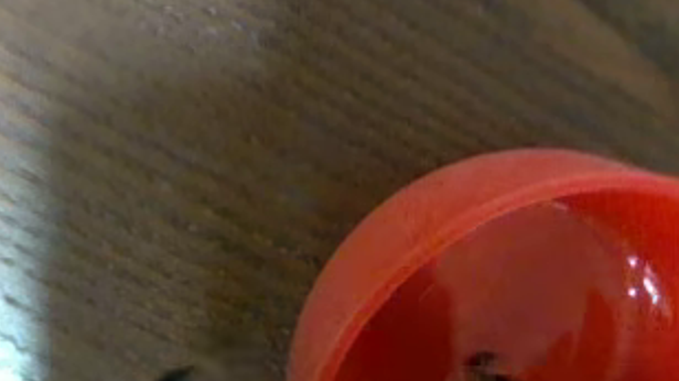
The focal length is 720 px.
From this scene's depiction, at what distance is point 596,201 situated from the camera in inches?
3.62

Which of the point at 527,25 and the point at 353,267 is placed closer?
the point at 353,267

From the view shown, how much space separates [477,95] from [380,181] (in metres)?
0.02

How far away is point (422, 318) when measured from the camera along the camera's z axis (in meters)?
0.10

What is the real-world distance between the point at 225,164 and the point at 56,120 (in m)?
0.02

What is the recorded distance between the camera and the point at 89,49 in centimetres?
9.8

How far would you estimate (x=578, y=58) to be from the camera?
0.351 ft

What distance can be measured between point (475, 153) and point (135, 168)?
0.05 meters

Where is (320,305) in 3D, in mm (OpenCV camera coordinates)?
(-2, 15, 95)

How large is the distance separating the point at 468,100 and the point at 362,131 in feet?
0.05

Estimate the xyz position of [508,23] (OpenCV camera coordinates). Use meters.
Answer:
(0.025, -0.025, 0.105)

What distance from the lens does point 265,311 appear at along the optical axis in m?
0.11

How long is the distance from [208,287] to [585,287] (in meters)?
0.05

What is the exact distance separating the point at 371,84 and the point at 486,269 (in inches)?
1.22

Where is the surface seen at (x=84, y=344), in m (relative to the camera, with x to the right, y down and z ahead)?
(-0.036, 0.022, 0.103)

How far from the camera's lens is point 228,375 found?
0.348ft

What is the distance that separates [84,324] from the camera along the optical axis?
0.336ft

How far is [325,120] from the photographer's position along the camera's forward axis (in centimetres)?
10.3

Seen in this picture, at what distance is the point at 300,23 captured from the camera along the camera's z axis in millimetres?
101
